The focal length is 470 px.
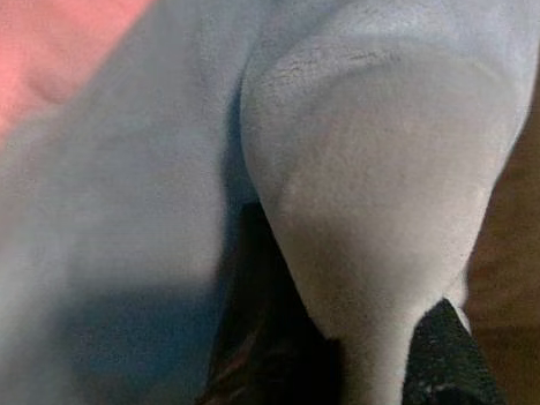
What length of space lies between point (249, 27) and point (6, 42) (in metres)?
0.268

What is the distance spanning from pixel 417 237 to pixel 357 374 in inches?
0.71

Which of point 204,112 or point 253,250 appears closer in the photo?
point 253,250

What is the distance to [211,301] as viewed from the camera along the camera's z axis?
0.302 feet

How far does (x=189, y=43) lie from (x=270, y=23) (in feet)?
0.104

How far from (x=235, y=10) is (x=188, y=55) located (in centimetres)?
1.6

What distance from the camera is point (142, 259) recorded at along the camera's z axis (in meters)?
0.104

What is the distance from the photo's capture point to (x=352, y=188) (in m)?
0.058

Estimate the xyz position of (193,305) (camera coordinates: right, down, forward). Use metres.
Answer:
(-0.015, 0.020, 0.094)

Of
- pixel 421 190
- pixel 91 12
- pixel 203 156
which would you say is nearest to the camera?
pixel 421 190

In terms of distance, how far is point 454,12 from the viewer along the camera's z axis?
78mm

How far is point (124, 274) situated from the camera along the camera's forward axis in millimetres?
106

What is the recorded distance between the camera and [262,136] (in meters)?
0.069

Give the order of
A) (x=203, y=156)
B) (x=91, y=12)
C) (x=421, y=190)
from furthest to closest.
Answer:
(x=91, y=12) → (x=203, y=156) → (x=421, y=190)

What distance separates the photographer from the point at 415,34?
7.1cm

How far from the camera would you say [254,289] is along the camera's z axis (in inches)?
2.41

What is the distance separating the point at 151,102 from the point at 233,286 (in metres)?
0.071

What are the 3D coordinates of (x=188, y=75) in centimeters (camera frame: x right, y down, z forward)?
(-1.9, -3.0, 11.3)

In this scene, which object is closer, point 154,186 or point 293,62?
point 293,62

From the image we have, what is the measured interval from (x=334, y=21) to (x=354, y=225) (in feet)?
0.121

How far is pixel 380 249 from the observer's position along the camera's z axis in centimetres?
5.6

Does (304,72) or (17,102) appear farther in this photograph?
(17,102)

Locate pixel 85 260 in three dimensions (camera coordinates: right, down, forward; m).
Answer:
(-0.044, 0.014, 0.114)
